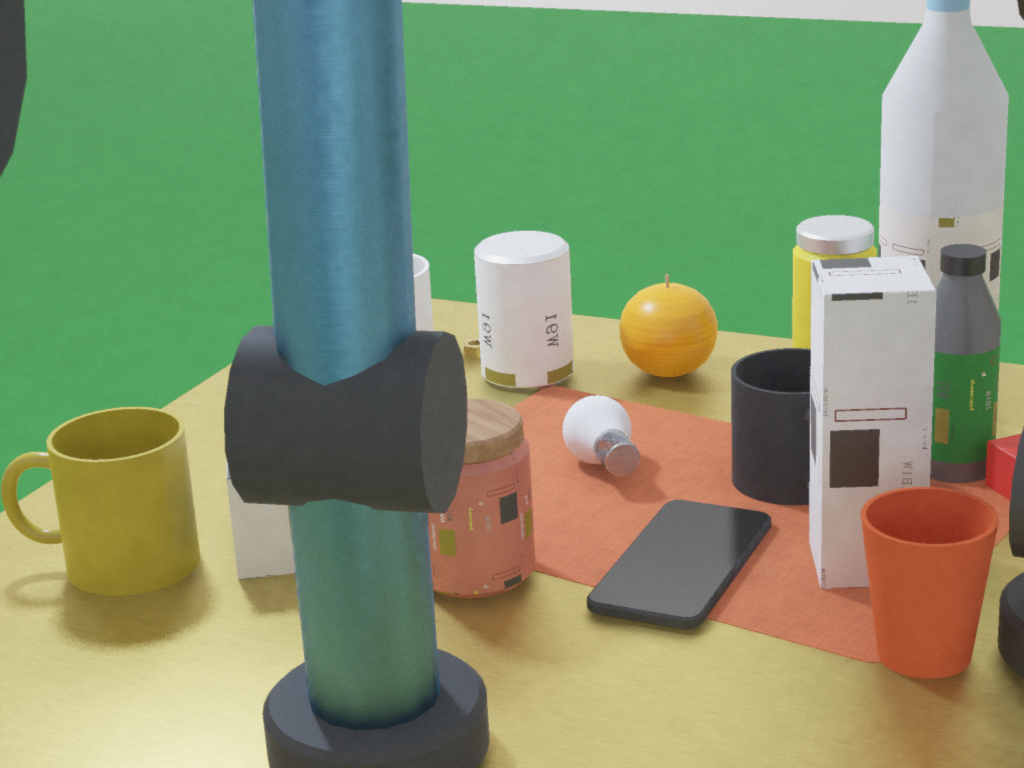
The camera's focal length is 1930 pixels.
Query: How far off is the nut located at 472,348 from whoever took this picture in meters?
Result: approximately 1.58 meters
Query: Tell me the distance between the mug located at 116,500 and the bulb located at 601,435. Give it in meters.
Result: approximately 0.34 meters
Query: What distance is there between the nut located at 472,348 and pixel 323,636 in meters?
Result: approximately 0.62 meters
